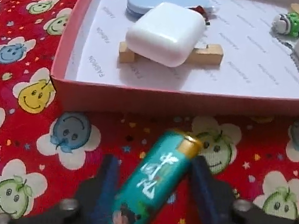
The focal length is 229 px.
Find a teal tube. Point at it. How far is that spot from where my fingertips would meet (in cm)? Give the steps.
Where the fingertips would meet: at (152, 162), depth ~ 13.1 cm
Teal tube: at (150, 189), depth ~ 10.6 cm
Forward = object depth - fingertip depth = 10.6 - 13.1 = -2.5 cm
Right of the fingertips ~ -0.1 cm
Down from the fingertips ~ 0.7 cm
Straight-line distance = sqrt(forward**2 + right**2 + down**2) = sqrt((-2.5)**2 + (-0.1)**2 + 0.7**2) = 2.6 cm
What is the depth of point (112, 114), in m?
0.143
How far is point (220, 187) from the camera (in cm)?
9.0
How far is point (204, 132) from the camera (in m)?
0.138
